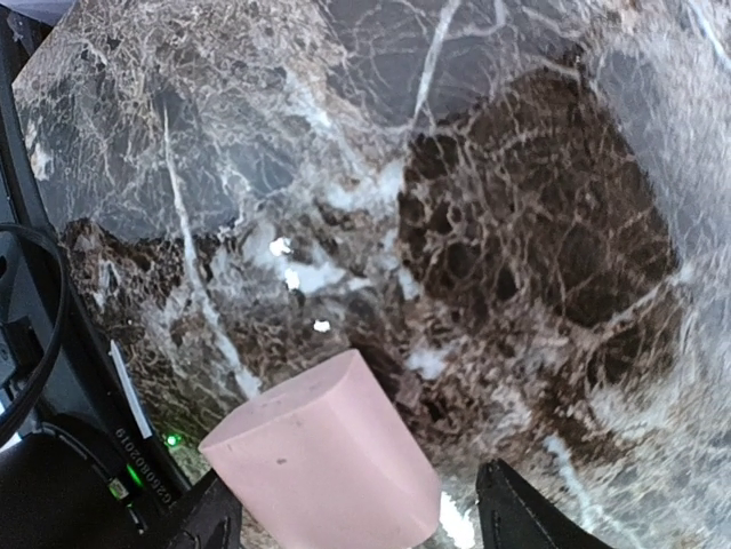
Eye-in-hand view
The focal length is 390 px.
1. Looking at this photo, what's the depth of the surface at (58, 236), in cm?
10.7 centimeters
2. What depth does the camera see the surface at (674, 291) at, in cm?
7.8 centimeters
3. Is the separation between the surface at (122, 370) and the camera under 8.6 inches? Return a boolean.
true
